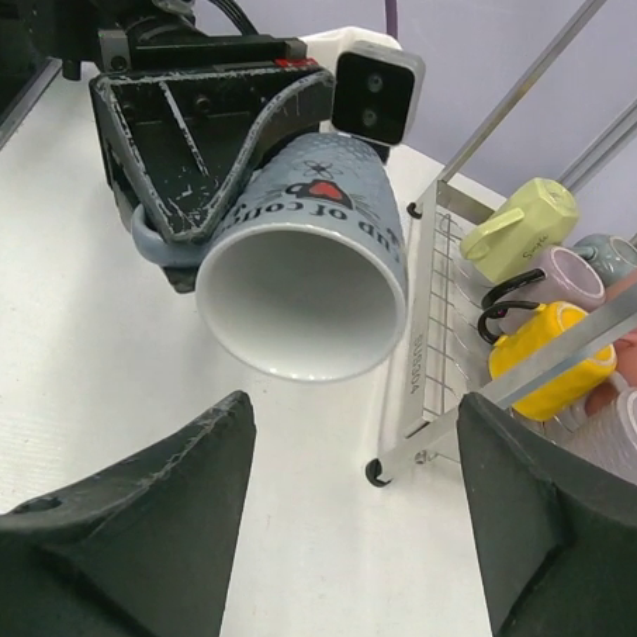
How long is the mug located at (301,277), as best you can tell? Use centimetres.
Approximately 9.5 cm.
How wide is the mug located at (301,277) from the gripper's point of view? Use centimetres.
Approximately 6.2 cm.
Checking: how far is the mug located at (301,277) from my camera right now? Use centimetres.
Approximately 20.2 cm.
